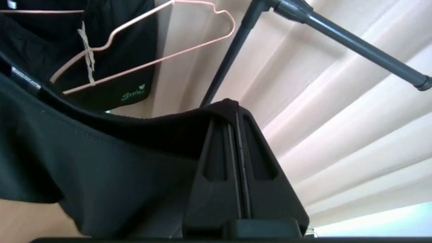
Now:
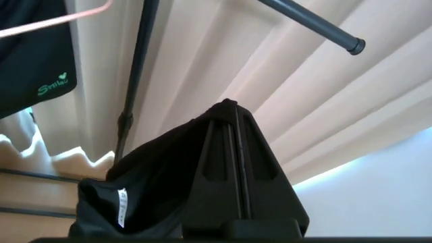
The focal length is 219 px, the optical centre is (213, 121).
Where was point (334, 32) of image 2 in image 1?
[403, 68]
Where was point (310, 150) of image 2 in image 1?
[360, 187]
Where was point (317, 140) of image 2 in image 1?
[369, 176]
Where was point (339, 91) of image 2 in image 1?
[399, 127]
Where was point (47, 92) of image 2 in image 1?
[127, 98]
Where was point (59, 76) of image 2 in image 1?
[139, 86]
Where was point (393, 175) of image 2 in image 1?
out of view
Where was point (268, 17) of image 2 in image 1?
[332, 51]
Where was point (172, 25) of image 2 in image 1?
[241, 52]
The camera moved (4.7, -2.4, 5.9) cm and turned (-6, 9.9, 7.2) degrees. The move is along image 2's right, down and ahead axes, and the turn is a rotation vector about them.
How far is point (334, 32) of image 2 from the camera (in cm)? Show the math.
Same point in image 1: (403, 68)
Lens distortion: small
With the camera's turn undone = (403, 68) rotated by (6, -9.9, -7.2) degrees = (341, 31)
Shift in x = 341 - 334 = 7 px, too small to triangulate
Depth ≈ 28.9 cm
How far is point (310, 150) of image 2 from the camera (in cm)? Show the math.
Same point in image 1: (360, 187)
Lens distortion: small
With the camera's turn undone = (360, 187) rotated by (6, -9.9, -7.2) degrees = (313, 143)
Shift in y = 143 - 150 = -7 px, too small to triangulate
Depth ≈ 97.6 cm
